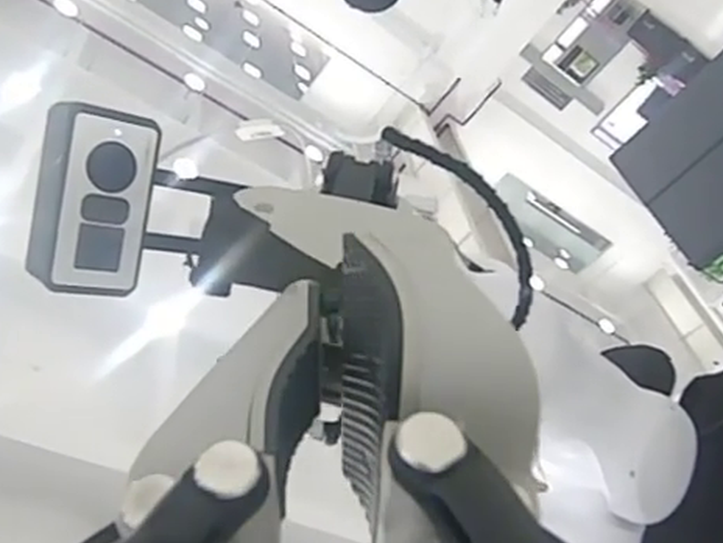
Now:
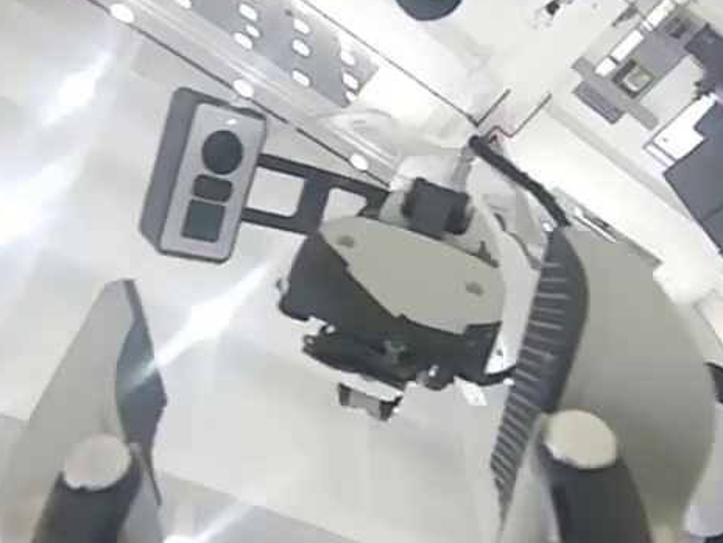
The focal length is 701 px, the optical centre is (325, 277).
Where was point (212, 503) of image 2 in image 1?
hidden
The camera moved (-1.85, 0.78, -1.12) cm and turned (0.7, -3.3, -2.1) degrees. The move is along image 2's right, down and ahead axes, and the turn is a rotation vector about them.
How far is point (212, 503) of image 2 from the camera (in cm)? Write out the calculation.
In image 1: hidden, so can't triangulate
Depth by eye ≈ 533.3 cm
